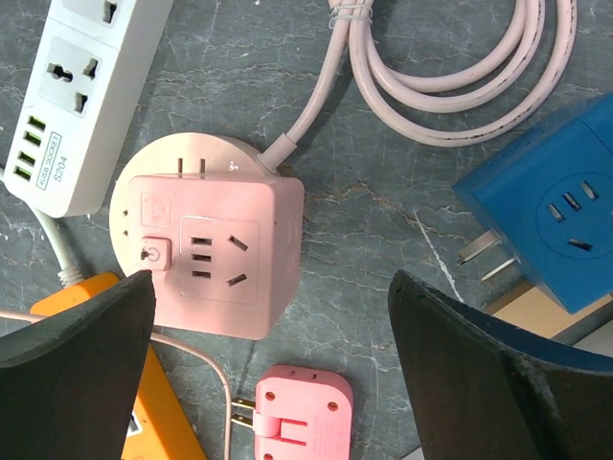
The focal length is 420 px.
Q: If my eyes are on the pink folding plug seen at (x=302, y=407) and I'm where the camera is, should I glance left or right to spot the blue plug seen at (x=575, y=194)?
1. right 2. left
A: 1
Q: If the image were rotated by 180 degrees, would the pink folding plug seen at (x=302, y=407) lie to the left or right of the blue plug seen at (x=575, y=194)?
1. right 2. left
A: 1
